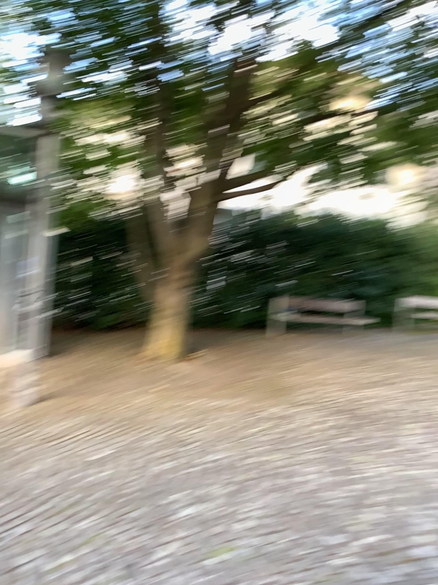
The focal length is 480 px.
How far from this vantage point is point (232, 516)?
8.33 feet

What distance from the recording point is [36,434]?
386 cm

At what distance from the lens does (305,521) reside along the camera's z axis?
249cm

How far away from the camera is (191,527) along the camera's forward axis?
242cm

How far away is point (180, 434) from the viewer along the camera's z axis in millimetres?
3885

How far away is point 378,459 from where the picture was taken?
3.34m

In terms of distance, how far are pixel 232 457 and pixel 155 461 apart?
54 centimetres

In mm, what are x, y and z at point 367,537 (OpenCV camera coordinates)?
(722, 1213, 2344)

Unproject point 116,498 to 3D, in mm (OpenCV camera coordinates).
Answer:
(-574, 1195, 2732)

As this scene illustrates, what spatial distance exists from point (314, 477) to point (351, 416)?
57.8 inches

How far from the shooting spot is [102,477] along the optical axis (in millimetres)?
3014

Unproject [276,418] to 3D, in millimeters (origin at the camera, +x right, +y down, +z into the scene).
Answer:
(519, 1181, 4336)

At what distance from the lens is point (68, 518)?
2494 millimetres

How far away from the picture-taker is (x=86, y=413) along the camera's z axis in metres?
4.38
